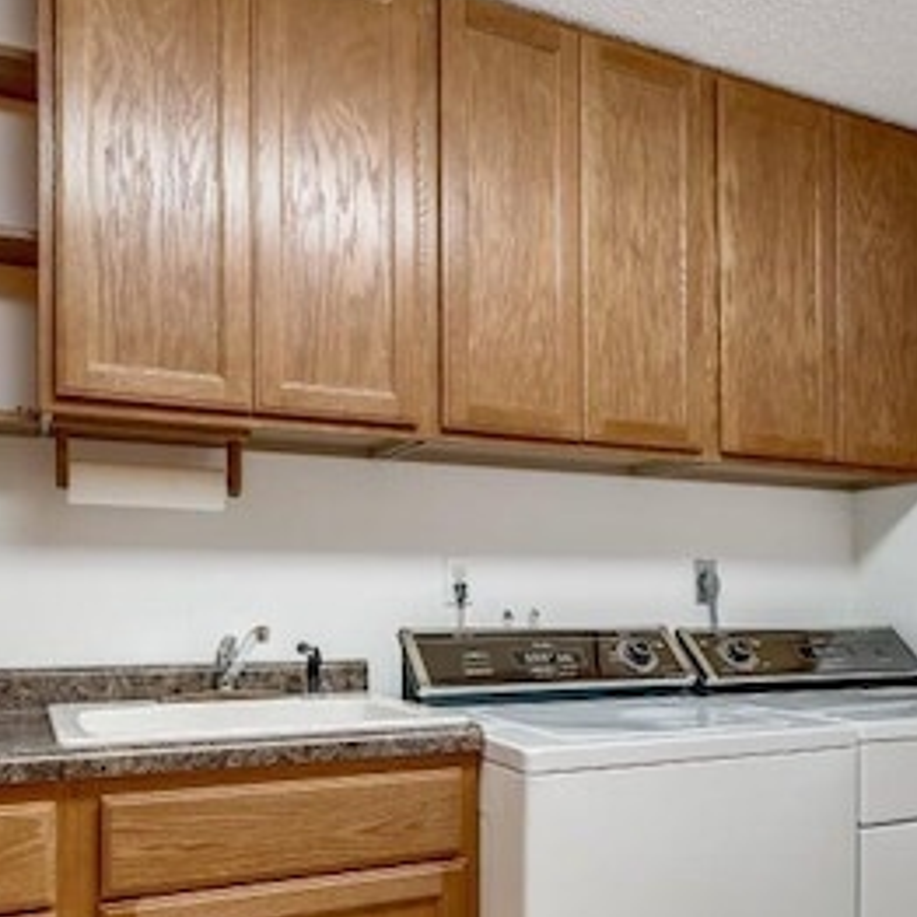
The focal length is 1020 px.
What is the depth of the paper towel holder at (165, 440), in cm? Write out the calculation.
Endpoints: (54, 456), (241, 465)
Real size ≈ 36.8 cm
Size in the image = √((241 - 54)² + (465 - 456)²) = 187 px
Depth = focal length × real size / size in the image = 1020 × 36.8 / 187 = 200.7 cm
